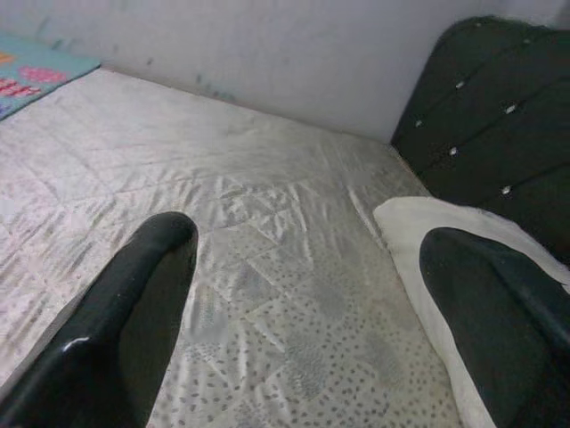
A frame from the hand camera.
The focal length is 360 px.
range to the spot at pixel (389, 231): 86.4 centimetres
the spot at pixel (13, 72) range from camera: 105.9 centimetres
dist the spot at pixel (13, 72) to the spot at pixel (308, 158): 91.0 centimetres
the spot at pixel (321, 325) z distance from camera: 61.3 centimetres
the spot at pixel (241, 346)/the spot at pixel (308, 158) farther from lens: the spot at pixel (308, 158)
